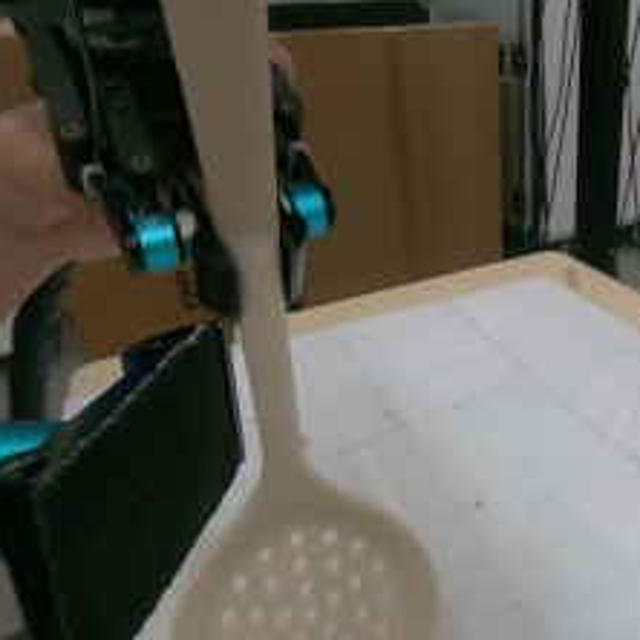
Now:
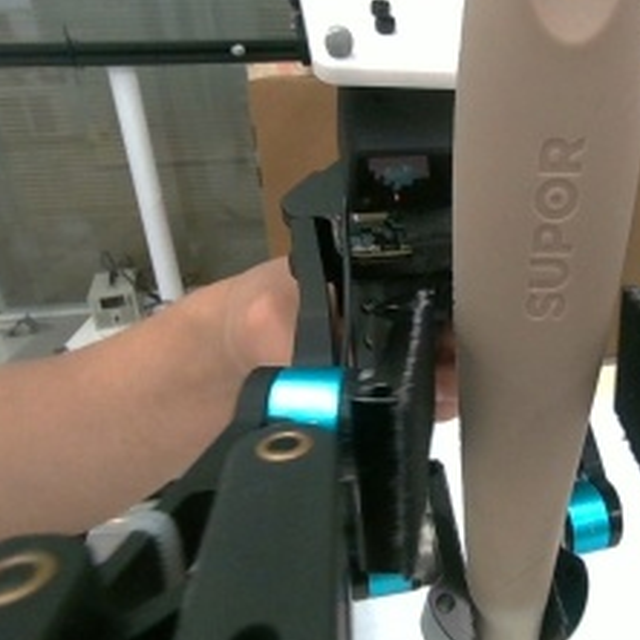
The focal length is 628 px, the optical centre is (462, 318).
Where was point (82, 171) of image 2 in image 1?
out of view
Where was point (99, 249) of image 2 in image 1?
out of view
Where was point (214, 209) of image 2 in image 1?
out of view
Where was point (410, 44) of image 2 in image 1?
out of view
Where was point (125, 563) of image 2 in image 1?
on the gripper
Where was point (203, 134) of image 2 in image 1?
out of view
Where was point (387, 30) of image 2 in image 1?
out of view
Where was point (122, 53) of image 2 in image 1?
out of view
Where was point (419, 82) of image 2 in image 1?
out of view
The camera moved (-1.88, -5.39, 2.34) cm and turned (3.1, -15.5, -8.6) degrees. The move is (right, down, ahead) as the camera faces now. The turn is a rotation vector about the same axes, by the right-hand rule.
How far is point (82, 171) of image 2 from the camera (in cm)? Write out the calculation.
Same point in image 1: out of view, so can't triangulate
Depth by eye: about 241.9 cm
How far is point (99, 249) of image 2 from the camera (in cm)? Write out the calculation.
Same point in image 1: out of view, so can't triangulate
Depth by eye: about 255.0 cm
